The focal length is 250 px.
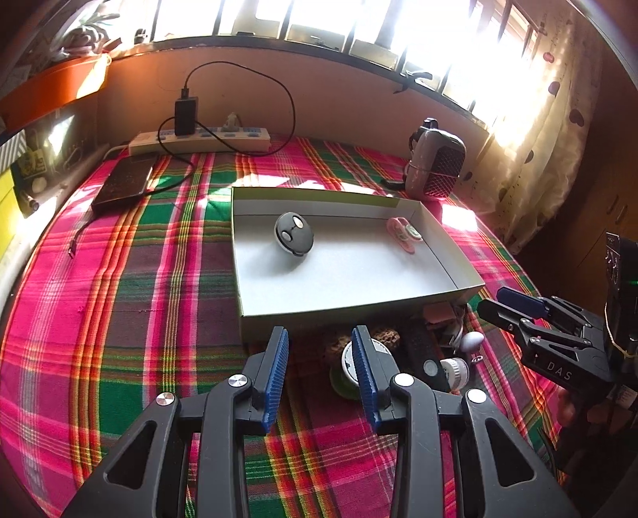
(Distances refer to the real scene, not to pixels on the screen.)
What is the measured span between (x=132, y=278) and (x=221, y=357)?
0.107 meters

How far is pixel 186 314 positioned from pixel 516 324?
0.245 meters

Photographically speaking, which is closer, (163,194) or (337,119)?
(163,194)

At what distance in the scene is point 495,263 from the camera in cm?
33.4

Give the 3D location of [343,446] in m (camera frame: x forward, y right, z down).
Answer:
(0.124, 0.015, 0.110)

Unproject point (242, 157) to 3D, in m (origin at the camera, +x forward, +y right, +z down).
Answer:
(0.355, -0.124, -0.184)

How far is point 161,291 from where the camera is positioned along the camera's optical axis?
16.5 cm

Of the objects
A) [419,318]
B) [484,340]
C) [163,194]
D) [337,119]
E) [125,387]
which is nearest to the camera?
[125,387]

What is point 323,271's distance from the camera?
0.221 meters

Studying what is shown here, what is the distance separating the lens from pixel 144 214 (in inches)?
8.42

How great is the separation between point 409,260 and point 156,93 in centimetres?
55.6

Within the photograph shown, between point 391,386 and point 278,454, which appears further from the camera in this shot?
point 278,454

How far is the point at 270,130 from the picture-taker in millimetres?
466

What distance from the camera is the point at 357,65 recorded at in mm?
388

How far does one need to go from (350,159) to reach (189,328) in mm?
436

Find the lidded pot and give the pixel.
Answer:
(351, 369)

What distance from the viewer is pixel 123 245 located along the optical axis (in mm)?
181

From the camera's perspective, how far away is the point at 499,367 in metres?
0.192
